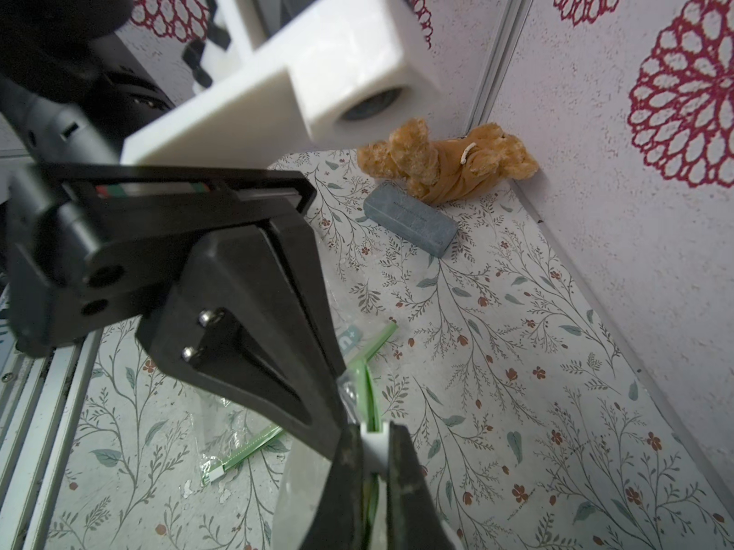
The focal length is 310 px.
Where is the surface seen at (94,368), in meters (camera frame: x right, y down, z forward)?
(-0.339, 0.109, 0.394)

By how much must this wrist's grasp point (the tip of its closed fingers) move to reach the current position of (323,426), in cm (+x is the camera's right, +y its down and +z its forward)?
(-1.9, 0.2, 1.8)

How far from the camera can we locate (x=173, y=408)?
373 millimetres

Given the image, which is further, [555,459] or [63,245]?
[555,459]

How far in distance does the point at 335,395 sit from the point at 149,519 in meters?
0.347

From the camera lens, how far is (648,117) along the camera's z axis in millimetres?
408

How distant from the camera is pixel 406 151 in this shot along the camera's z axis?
44.3 centimetres

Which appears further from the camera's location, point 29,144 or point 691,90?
point 691,90

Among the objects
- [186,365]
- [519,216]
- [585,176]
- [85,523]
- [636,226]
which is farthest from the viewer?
[519,216]

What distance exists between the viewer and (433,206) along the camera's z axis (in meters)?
0.588

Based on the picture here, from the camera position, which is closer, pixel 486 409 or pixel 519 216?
pixel 486 409

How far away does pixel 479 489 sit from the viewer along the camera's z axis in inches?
13.72

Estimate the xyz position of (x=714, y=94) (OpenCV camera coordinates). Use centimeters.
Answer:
(40.4, -19.6, 34.1)

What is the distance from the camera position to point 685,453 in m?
0.380

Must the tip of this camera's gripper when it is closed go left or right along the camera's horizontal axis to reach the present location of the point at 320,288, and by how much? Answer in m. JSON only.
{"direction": "left", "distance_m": 0.021}

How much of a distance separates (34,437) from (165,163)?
16.97 inches

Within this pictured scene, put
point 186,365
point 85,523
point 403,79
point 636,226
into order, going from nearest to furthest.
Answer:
point 403,79 → point 186,365 → point 85,523 → point 636,226

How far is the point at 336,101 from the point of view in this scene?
0.068m

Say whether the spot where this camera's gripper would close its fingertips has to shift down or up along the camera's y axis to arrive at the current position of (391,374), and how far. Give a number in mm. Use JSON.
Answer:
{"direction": "down", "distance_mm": 75}

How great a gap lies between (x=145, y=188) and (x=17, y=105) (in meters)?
0.073

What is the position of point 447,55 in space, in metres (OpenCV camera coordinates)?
(0.172, -0.433, 0.636)

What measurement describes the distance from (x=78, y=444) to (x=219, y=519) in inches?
6.99

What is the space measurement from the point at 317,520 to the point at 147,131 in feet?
0.379

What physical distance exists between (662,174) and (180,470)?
68.8 centimetres

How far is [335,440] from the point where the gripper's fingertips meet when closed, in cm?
2.5

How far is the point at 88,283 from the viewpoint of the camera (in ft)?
0.269

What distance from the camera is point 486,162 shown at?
473 millimetres
